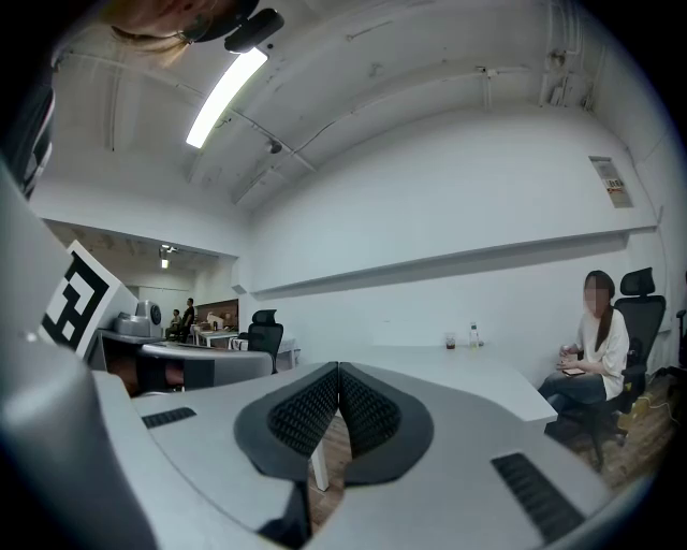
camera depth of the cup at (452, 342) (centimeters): 105.7
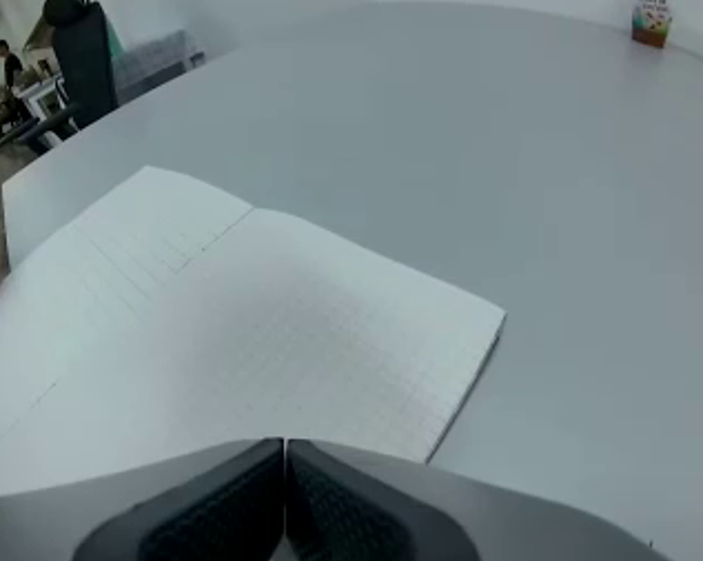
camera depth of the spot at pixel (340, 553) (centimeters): 7.4
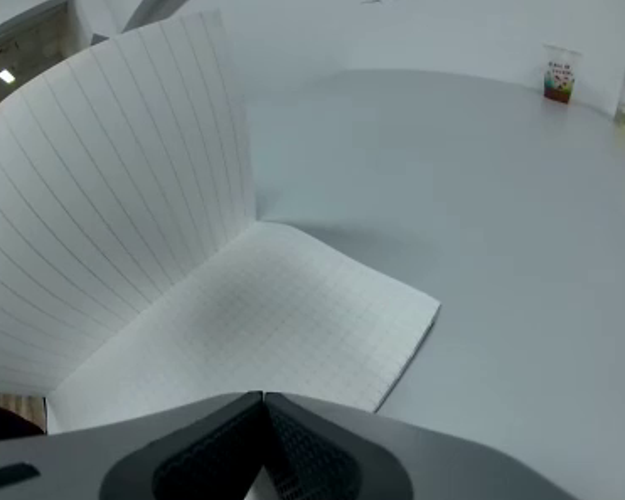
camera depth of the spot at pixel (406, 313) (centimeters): 12.9
